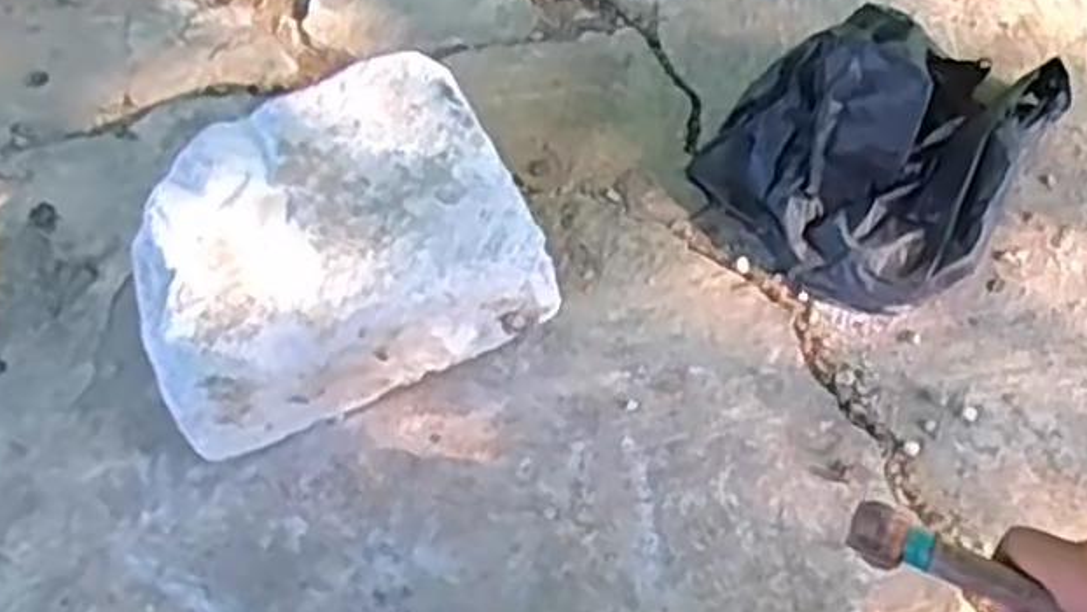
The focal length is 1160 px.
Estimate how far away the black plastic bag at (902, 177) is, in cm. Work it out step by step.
Endpoints: (922, 26), (779, 274)
Physical size ≈ 18.9 cm
Size in the image = √((922 − 779)² + (274 − 26)²) = 286 px
Distance = focal length × physical size / size in the image = 1160 × 18.9 / 286 = 76.7 cm
